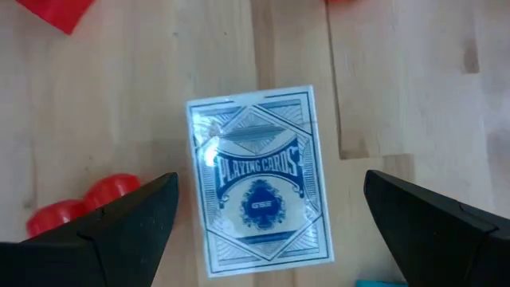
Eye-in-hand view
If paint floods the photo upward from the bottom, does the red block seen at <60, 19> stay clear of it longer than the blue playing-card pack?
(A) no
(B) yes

(B)

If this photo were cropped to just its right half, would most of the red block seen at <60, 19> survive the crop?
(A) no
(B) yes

(A)

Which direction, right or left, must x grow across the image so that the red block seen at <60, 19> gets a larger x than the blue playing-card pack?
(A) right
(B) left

(B)

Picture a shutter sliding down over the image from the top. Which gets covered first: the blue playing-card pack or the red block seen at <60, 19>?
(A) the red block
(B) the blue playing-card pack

(A)

